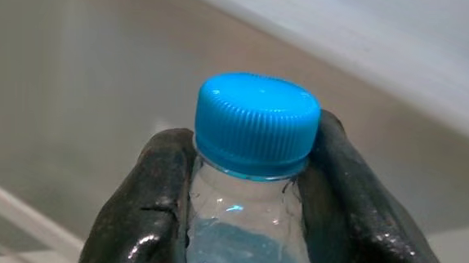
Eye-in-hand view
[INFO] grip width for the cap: 2.8 cm
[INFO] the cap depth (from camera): 6.8 cm
